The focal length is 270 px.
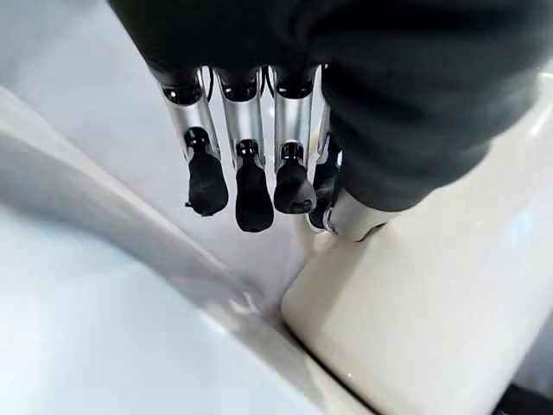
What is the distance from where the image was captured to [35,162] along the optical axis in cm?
9.7

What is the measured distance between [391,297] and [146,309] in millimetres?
96

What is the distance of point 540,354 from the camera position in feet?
0.495

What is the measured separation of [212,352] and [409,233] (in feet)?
0.307

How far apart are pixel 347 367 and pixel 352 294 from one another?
0.031 m

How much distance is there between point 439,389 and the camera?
97 millimetres

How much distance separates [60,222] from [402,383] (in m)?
0.121

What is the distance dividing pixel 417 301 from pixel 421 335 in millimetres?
13

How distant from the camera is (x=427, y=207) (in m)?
0.120

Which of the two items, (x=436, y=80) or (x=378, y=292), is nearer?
(x=436, y=80)

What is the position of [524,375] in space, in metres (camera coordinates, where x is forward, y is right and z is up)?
(0.147, 0.134, -0.084)

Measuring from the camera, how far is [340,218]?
0.107 m

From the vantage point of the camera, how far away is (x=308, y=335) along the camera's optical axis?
0.137 metres

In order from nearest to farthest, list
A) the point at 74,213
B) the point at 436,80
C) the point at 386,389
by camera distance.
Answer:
the point at 436,80 → the point at 74,213 → the point at 386,389

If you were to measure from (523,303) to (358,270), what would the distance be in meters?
0.066

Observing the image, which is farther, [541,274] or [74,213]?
[541,274]

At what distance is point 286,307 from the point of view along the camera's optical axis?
5.85 inches

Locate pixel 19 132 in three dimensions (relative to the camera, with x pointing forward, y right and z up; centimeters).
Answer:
(16.0, -15.7, 5.4)

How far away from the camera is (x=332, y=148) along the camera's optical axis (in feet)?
0.370

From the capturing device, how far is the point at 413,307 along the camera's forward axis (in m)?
0.112

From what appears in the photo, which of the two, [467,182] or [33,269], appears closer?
[33,269]

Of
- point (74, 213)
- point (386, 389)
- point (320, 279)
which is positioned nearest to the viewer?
point (74, 213)

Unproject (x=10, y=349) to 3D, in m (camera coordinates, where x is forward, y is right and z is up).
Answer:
(0.036, -0.037, -0.017)
